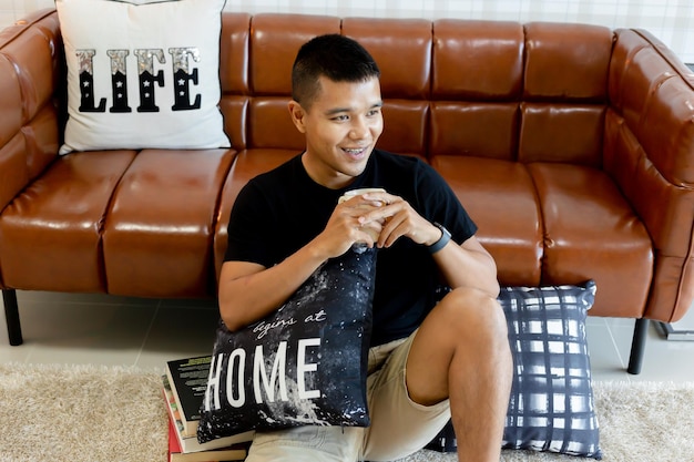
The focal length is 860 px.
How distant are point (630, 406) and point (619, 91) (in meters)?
0.99

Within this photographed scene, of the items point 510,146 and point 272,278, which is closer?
point 272,278

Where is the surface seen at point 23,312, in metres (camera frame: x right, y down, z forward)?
(-1.04, 0.26, 2.76)

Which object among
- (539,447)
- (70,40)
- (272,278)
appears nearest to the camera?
(272,278)

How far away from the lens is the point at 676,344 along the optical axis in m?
2.68

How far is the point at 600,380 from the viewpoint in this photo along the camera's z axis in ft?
8.13

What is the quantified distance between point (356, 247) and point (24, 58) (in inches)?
54.4

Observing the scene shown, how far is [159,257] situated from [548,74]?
1382mm

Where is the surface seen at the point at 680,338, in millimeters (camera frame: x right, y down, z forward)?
(1051, 339, 2705)

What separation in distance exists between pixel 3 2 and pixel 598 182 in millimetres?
2204

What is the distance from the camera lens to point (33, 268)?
2.41 metres

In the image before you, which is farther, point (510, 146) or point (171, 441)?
point (510, 146)

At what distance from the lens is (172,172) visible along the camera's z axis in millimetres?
2605

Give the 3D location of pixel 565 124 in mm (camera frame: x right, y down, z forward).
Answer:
(717, -349, 2811)

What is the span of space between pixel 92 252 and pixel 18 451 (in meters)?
0.56

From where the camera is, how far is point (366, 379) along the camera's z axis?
6.08 ft

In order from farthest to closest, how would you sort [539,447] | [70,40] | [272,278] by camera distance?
[70,40] → [539,447] → [272,278]

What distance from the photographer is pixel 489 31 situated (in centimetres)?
283

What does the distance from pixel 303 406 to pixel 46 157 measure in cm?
139

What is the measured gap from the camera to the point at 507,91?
2826 millimetres

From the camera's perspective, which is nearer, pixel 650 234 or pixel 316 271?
pixel 316 271

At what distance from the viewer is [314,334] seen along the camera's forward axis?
178cm

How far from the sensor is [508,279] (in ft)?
7.74
